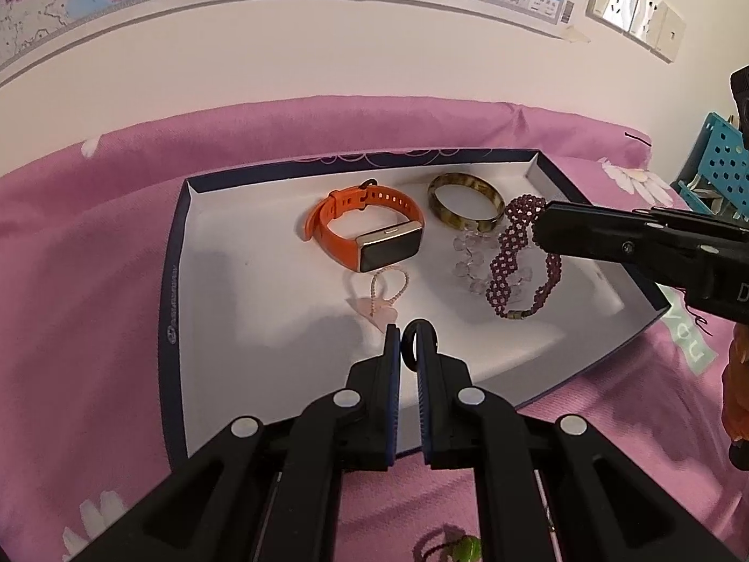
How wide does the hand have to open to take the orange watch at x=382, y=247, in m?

About 0.065 metres, judging by the image.

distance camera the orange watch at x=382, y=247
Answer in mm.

Somewhere near 184 millimetres.

